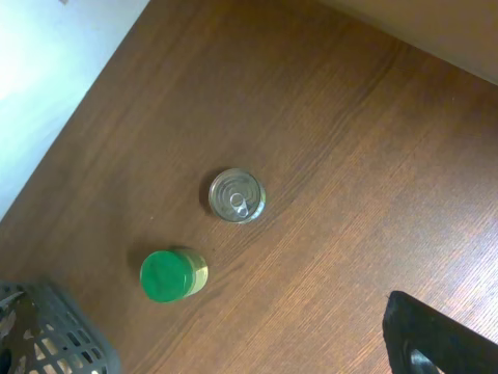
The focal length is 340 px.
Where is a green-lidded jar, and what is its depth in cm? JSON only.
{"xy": [175, 270], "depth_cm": 42.2}
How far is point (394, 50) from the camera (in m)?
0.452
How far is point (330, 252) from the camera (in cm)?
44.4
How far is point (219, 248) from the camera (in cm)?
49.5
